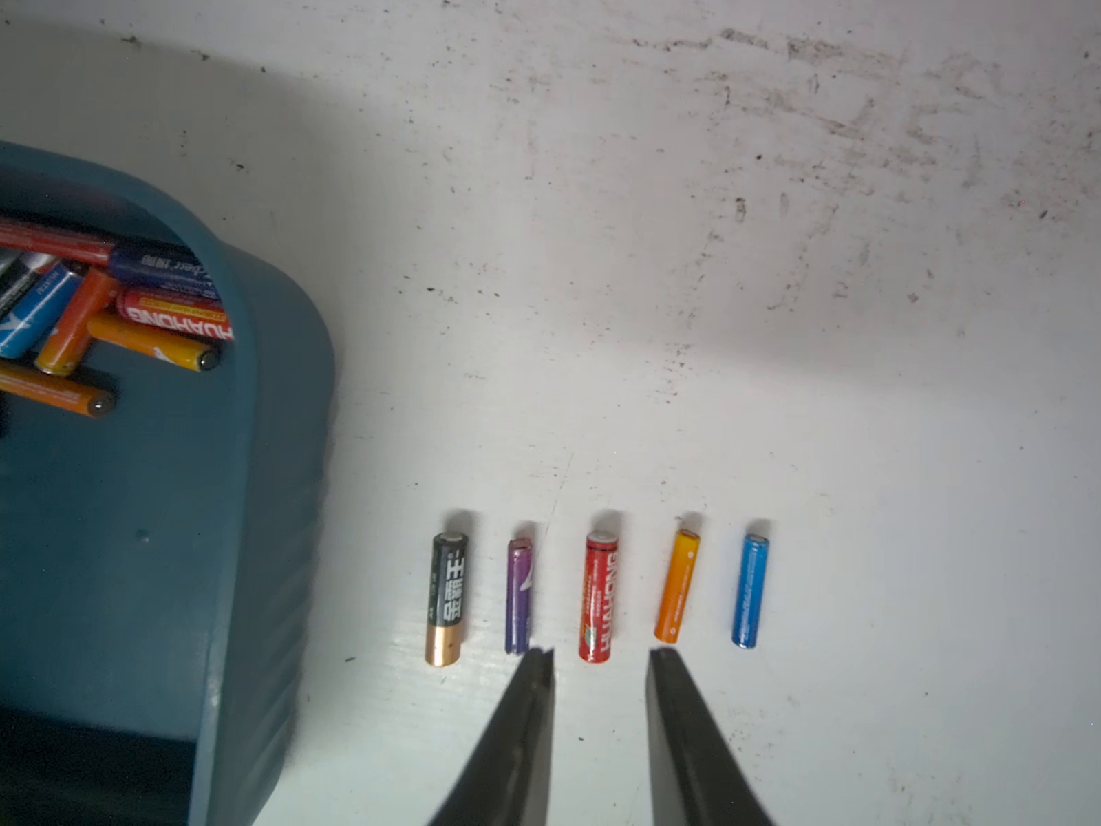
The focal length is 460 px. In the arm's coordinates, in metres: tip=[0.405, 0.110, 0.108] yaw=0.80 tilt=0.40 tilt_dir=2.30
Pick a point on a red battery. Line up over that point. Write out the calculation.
Red battery: at (599, 557)
Spot straight below the gripper: (583, 525)
Error right in the image ≈ 0.006 m
Error up in the image ≈ -0.008 m
Image right, in the arm's axes = (cos(yaw), sin(yaw)) = (cos(0.80), sin(0.80)) = (0.697, 0.717)
Image up, in the arm's axes = (-sin(yaw), cos(yaw)) = (-0.717, 0.697)
Move = error right × image right + error up × image up = 0.006 × (0.697, 0.717) + (-0.008) × (-0.717, 0.697) = (0.010, -0.001) m
Goal = tip + move = (0.405, 0.110) + (0.010, -0.001) = (0.415, 0.109) m
Distance to move = √(0.010² + (-0.001)²) = 0.010 m
Lined up before the move (within 0.02 m)? 0.010 < 0.02, so yes
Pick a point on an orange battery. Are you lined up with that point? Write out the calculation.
Orange battery: at (145, 339)
Spot straight below the gripper: (583, 525)
Error right in the image ≈ -0.166 m
Error up in the image ≈ 0.069 m
Image right, in the arm's axes = (cos(yaw), sin(yaw)) = (cos(0.80), sin(0.80)) = (0.697, 0.717)
Image up, in the arm's axes = (-sin(yaw), cos(yaw)) = (-0.717, 0.697)
Move = error right × image right + error up × image up = -0.166 × (0.697, 0.717) + 0.069 × (-0.717, 0.697) = (-0.165, -0.071) m
Goal = tip + move = (0.405, 0.110) + (-0.165, -0.071) = (0.240, 0.039) m
Distance to move = √((-0.165)² + (-0.071)²) = 0.180 m
Lined up (within 0.02 m)? 0.180 ≥ 0.02, so no
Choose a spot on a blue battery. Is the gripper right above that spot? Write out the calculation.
Blue battery: at (755, 543)
Spot straight below the gripper: (583, 525)
Error right in the image ≈ 0.070 m
Error up in the image ≈ -0.005 m
Image right, in the arm's axes = (cos(yaw), sin(yaw)) = (cos(0.80), sin(0.80)) = (0.697, 0.717)
Image up, in the arm's axes = (-sin(yaw), cos(yaw)) = (-0.717, 0.697)
Move = error right × image right + error up × image up = 0.070 × (0.697, 0.717) + (-0.005) × (-0.717, 0.697) = (0.052, 0.047) m
Goal = tip + move = (0.405, 0.110) + (0.052, 0.047) = (0.457, 0.157) m
Distance to move = √(0.052² + 0.047²) = 0.070 m
Lined up (within 0.02 m)? 0.070 ≥ 0.02, so no
